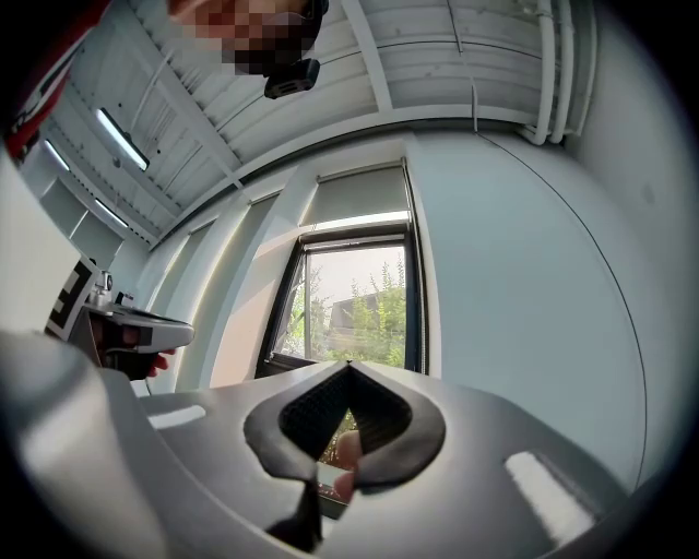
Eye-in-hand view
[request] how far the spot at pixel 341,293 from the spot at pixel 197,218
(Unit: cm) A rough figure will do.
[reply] ~267 cm
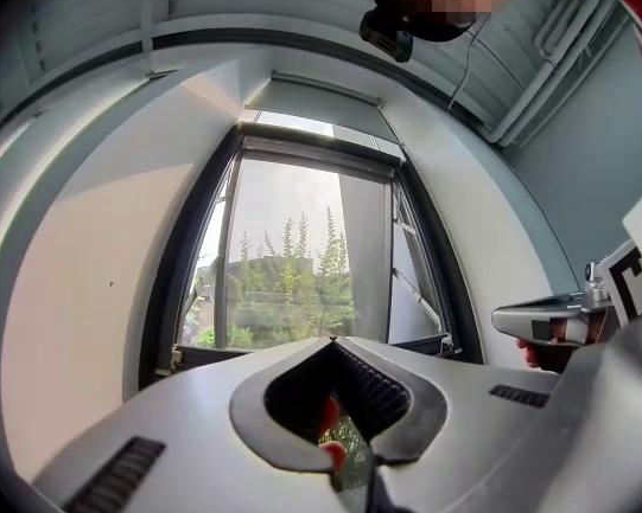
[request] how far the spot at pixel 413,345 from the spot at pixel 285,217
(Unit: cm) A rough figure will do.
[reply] ~61 cm
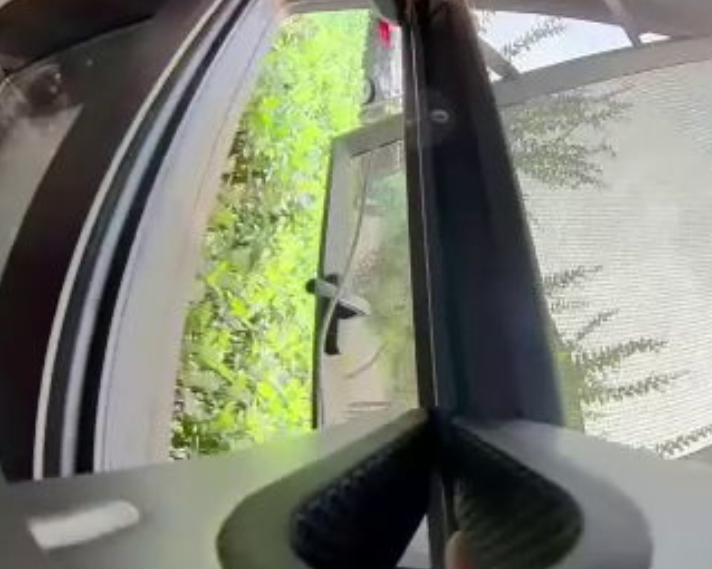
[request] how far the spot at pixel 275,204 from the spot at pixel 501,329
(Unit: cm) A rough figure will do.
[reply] ~59 cm
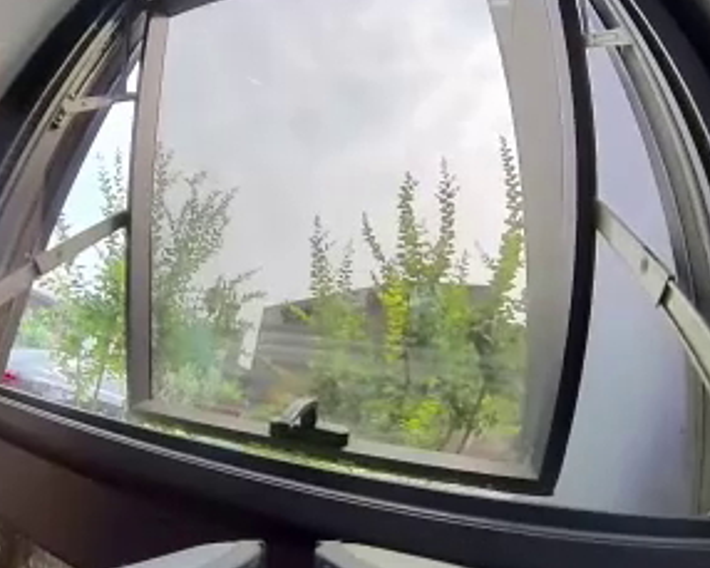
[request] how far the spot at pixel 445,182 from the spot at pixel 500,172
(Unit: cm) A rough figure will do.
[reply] ~7 cm
